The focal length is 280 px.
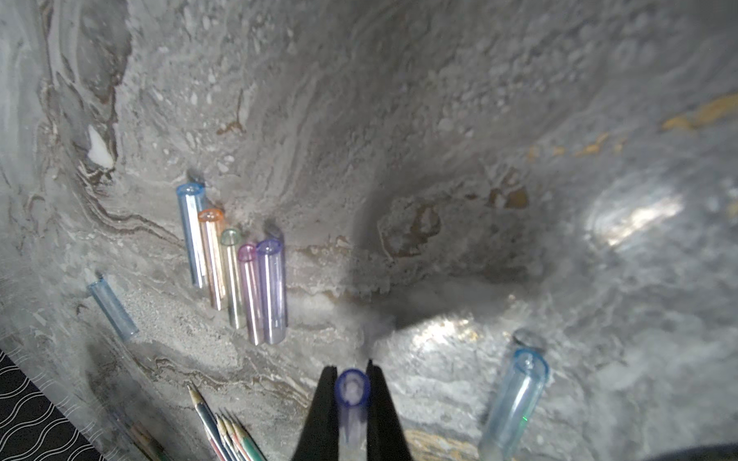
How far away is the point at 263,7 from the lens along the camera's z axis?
0.246 feet

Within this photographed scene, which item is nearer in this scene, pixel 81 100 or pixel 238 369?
pixel 81 100

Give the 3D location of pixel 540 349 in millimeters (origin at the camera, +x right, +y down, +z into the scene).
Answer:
(51, 33, 84)

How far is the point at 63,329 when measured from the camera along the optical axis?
0.30 meters

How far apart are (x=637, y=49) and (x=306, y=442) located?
101 millimetres

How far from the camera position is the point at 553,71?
5.9 centimetres

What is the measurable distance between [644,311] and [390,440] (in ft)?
0.22

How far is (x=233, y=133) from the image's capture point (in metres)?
0.10

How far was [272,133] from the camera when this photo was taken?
0.295 ft

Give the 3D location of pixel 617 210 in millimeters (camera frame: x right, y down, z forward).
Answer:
(56, -4, 64)

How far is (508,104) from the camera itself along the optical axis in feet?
0.21

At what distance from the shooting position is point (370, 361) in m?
0.12

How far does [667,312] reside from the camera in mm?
67

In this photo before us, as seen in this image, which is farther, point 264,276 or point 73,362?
point 73,362

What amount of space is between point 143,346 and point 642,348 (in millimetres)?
296

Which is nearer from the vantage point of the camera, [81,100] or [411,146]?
[411,146]

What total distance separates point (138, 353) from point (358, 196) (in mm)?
263

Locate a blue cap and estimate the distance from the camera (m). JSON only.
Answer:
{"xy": [353, 392], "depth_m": 0.079}
